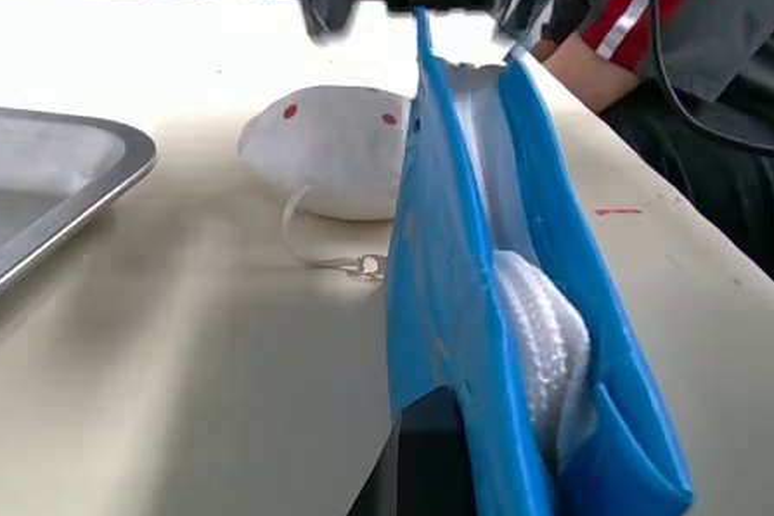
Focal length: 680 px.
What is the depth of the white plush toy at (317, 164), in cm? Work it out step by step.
Real size ≈ 4.5 cm
Endpoints: (312, 211), (328, 86)
Size in pixels = √((328 - 312)² + (211 - 86)²) = 126 px
Depth = focal length × real size / size in pixels = 680 × 4.5 / 126 = 24.3 cm
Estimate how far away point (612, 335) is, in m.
0.074
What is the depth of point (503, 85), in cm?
12.4
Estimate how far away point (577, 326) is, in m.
0.075
